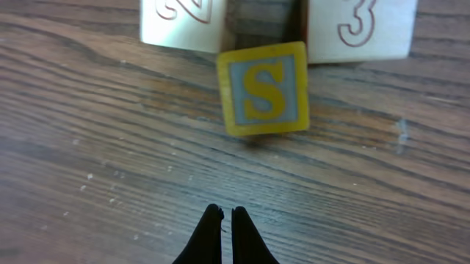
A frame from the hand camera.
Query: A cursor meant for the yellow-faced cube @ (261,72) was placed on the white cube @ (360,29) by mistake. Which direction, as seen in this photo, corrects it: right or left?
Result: left
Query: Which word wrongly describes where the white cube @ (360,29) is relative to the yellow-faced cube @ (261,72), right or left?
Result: left
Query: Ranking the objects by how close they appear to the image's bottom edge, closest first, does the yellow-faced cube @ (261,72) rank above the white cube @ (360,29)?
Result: yes
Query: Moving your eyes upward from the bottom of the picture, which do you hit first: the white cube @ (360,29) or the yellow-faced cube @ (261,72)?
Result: the yellow-faced cube
